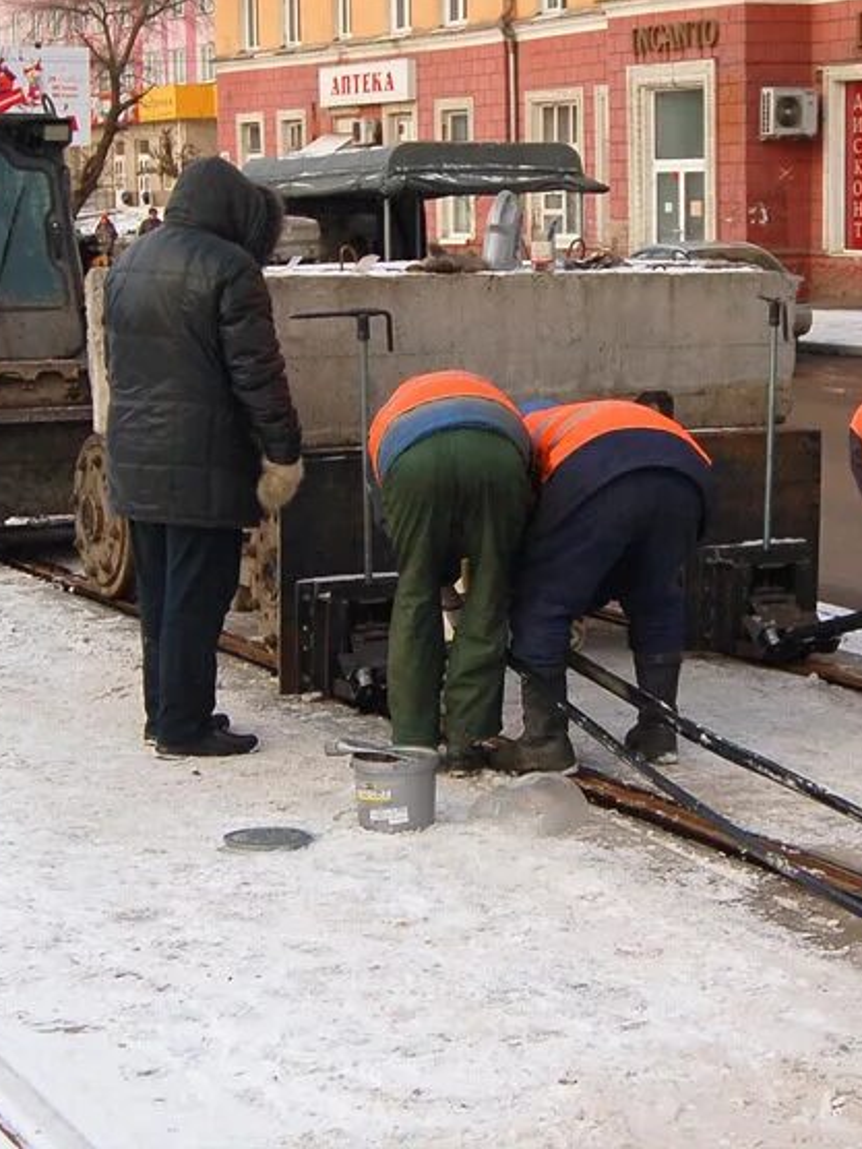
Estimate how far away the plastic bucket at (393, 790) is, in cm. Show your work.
Edges: (352, 789), (436, 789)
Physical span ≈ 23.8 cm
Apparent span = 436 − 352 = 84 px
Focal length ≈ 2260 px
Distance from the camera = focal length × physical span / apparent span = 2260 × 23.8 / 84 = 640.3 cm
